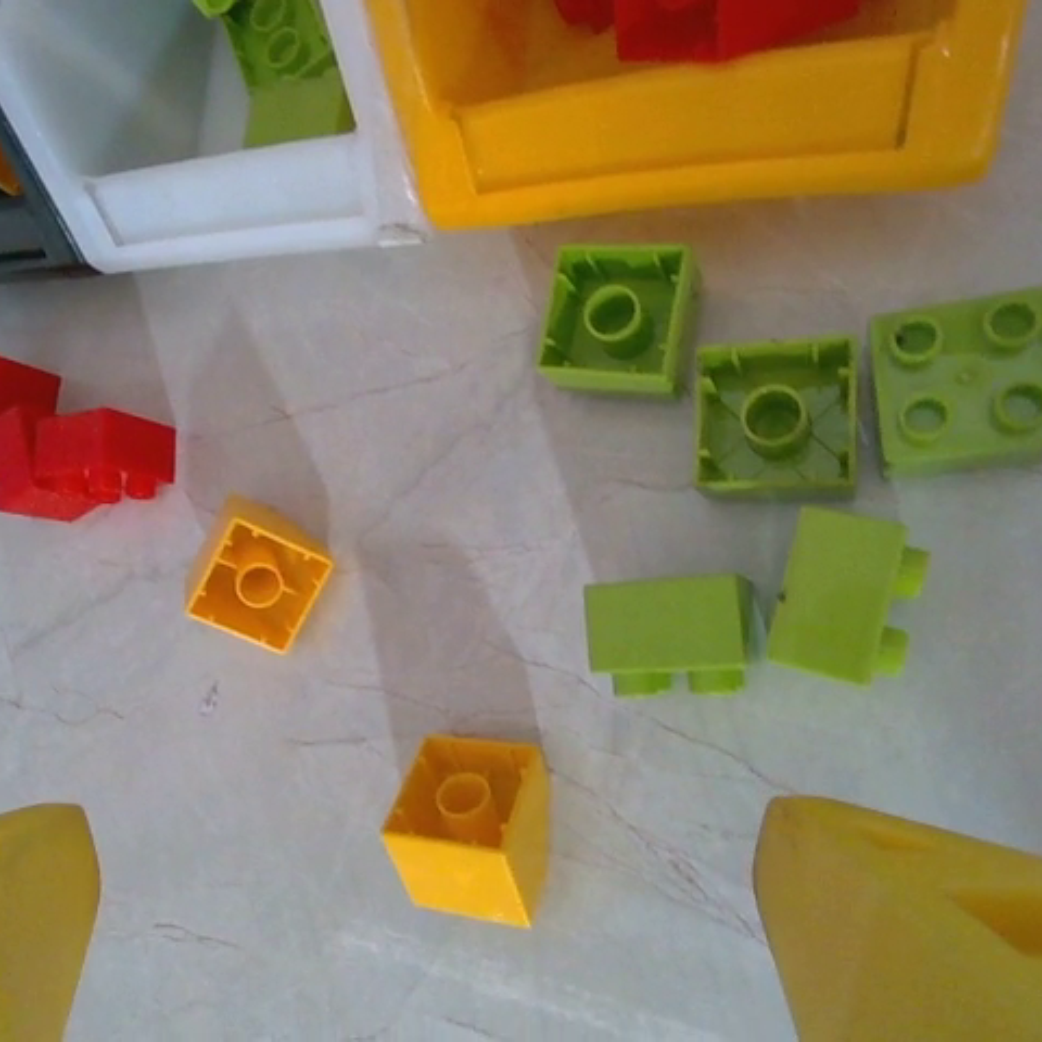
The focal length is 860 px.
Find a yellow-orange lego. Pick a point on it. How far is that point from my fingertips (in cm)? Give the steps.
Where the fingertips would meet: pixel (422, 845), depth ≈ 9.3 cm
Yellow-orange lego: pixel (465, 834), depth ≈ 19.9 cm
Ahead = object depth - fingertip depth = 19.9 - 9.3 = 10.6 cm
Right of the fingertips ≈ 1.2 cm
Down from the fingertips ≈ 3.8 cm
Distance = √(ahead² + right² + down²) = √(10.6² + 1.2² + 3.8²) = 11.3 cm
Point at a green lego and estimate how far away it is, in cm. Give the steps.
Location: (971, 380)
Opposite edges: (959, 302), (981, 463)
Span in the image = √((981 - 959)² + (463 - 302)²) = 162 px
Actual span ≈ 3.2 cm
Distance = focal length · actual span / span in the image = 860 · 3.2 / 162 = 17.0 cm
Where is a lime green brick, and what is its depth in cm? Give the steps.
Location: (652, 628)
Opposite edges: (588, 639), (751, 633)
Span in the image = √((751 - 588)² + (639 - 633)²) = 163 px
Actual span ≈ 3.3 cm
Distance = focal length · actual span / span in the image = 860 · 3.3 / 163 = 17.4 cm
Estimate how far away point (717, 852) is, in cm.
19.4
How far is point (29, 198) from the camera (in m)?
0.26
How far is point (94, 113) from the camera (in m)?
0.26
